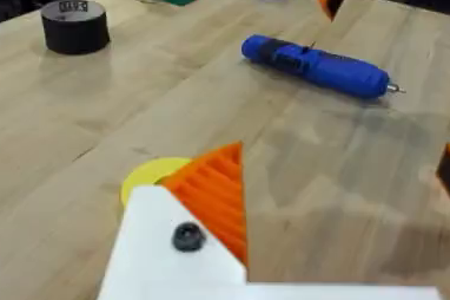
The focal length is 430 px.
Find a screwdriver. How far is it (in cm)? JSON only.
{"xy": [317, 64], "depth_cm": 55.9}
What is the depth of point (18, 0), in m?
2.724
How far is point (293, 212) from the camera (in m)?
0.388
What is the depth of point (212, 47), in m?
0.644
